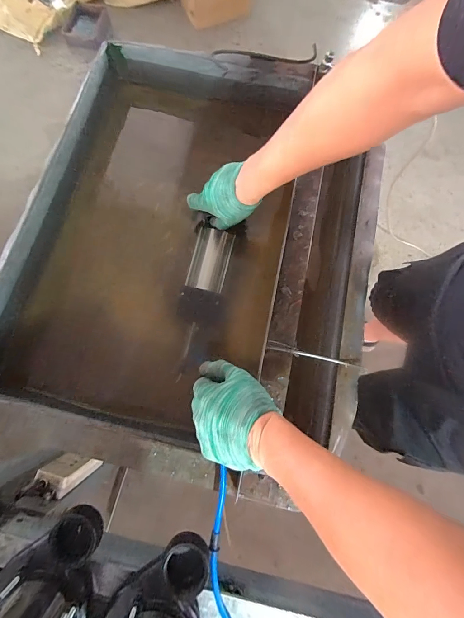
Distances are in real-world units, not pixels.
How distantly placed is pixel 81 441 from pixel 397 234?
4.857 ft

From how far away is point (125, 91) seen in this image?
67.9 cm

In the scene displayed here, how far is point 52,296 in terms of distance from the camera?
2.043ft

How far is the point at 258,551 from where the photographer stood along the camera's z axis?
1170 mm

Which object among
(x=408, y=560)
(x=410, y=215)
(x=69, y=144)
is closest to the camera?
(x=408, y=560)

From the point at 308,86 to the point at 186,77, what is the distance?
263mm

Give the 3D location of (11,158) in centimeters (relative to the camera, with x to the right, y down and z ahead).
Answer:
(-105.5, -72.3, 138.6)

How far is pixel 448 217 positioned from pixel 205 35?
64.95 inches

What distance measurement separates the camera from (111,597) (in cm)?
39.9

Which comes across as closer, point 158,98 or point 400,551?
point 400,551

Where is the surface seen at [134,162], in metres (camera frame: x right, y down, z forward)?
(-0.217, -0.328, 0.655)

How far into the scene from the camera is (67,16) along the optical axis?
1506 mm

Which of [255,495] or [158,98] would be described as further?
[158,98]

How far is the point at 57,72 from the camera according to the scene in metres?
1.53

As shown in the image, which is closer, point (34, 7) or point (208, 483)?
point (208, 483)

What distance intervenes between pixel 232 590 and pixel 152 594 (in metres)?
0.10

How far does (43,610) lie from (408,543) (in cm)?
38.0

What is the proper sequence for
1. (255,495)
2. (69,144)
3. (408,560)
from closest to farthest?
(408,560) < (255,495) < (69,144)

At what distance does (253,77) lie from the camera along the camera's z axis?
0.59 m

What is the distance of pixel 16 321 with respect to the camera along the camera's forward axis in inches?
22.62

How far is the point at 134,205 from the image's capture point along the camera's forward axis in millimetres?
681

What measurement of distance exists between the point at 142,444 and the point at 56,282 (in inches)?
15.33

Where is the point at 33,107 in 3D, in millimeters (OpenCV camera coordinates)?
(-1026, -1043, 1476)
